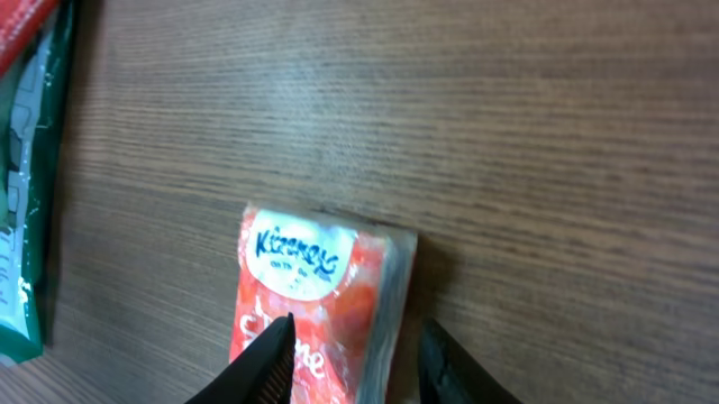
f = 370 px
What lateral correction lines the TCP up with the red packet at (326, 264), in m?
0.009 to the left
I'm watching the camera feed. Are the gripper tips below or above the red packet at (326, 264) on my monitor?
below
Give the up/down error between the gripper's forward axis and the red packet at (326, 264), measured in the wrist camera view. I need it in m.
0.009 up
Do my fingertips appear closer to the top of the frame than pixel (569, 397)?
yes
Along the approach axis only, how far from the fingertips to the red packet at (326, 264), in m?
0.020
